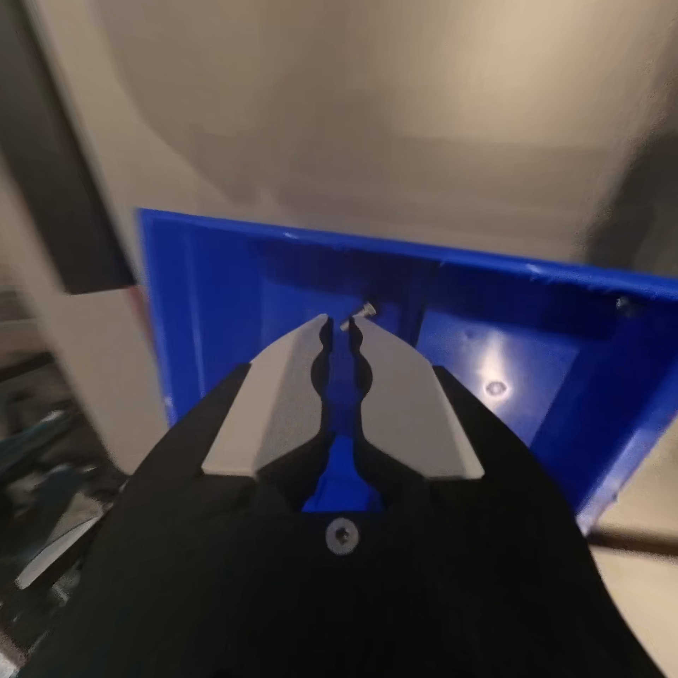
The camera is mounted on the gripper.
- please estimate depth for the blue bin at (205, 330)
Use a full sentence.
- Measured from the camera, the blue bin at (205, 330) is 19.8 cm away.
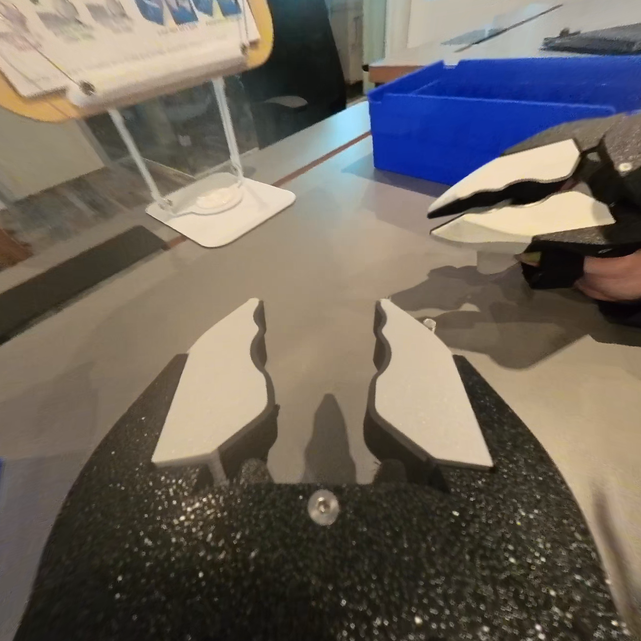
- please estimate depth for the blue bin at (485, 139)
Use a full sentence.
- Measured from the camera, the blue bin at (485, 139) is 32.0 cm away.
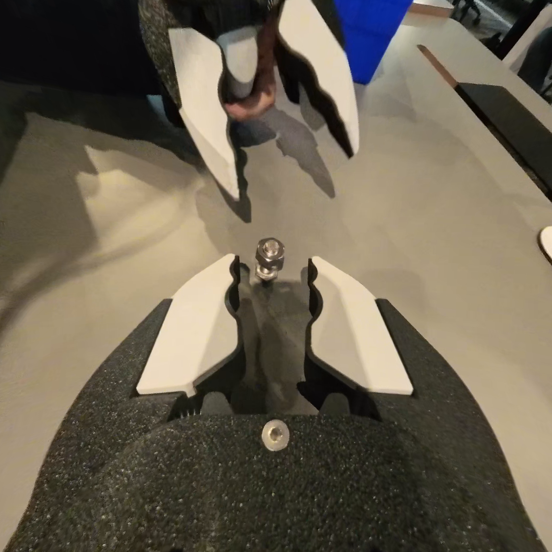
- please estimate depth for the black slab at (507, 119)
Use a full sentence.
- Measured from the camera, the black slab at (507, 119) is 33.7 cm away.
